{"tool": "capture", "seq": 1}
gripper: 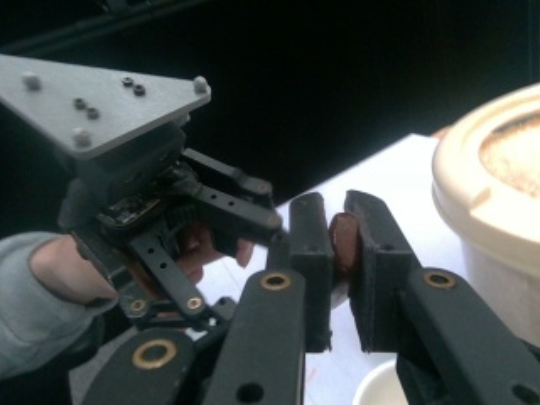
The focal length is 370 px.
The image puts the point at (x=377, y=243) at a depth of 0.08 metres.
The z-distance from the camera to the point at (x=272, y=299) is 0.07 metres.
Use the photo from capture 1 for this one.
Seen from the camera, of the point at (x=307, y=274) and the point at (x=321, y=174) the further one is the point at (x=321, y=174).
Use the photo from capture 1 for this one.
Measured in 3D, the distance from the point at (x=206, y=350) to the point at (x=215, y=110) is 1.12 metres.
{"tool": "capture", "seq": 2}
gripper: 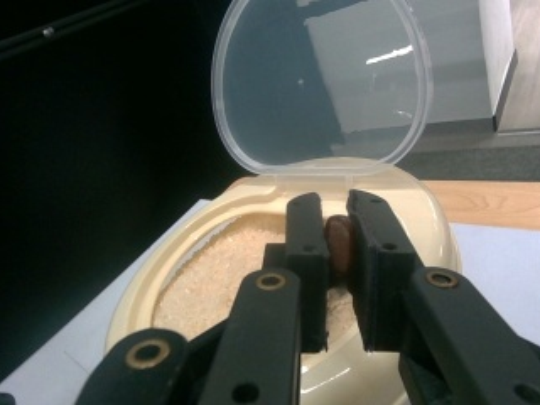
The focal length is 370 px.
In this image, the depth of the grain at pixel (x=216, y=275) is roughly 0.23 metres.
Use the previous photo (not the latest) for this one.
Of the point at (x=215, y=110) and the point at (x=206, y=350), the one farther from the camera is the point at (x=215, y=110).
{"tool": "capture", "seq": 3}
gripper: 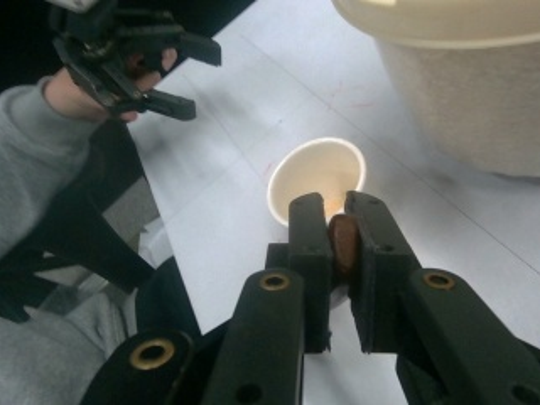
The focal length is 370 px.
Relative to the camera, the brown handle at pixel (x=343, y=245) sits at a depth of 0.09 metres.
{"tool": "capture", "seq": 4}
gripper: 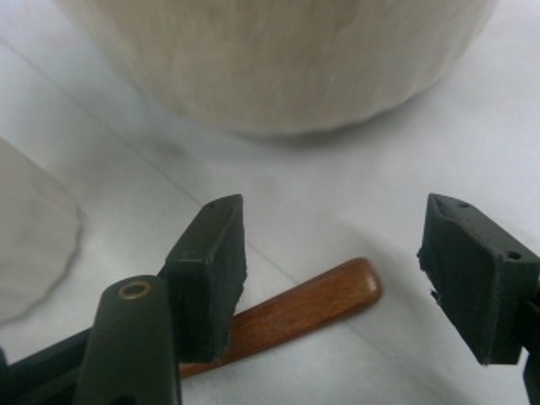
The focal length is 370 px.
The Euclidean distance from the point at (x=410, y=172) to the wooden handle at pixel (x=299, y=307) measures 0.07 metres.
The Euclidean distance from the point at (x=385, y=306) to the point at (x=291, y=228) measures 0.04 metres.
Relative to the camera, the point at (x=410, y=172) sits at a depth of 0.13 metres.
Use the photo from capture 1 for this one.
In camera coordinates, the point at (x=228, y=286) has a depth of 0.44 metres.
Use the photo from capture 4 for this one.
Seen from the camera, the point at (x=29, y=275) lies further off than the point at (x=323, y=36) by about 0.04 metres.
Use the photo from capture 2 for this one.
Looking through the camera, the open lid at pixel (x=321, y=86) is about 0.22 metres away.
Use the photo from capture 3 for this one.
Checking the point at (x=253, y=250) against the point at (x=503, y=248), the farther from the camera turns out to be the point at (x=253, y=250).
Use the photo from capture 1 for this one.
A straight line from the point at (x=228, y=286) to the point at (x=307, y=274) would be 0.37 metres long.
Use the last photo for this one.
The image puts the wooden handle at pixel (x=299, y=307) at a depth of 0.11 metres.
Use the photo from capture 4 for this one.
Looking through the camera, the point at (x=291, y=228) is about 0.13 metres away.
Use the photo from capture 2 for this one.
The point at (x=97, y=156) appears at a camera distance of 1.17 metres.
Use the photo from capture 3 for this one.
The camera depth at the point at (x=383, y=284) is 0.08 metres.
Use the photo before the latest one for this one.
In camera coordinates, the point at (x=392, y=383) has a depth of 0.20 metres.
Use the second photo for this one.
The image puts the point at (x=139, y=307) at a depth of 0.22 metres.
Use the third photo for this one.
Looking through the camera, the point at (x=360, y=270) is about 0.09 metres away.
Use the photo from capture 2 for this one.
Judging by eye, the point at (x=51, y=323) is 1.11 metres from the camera.
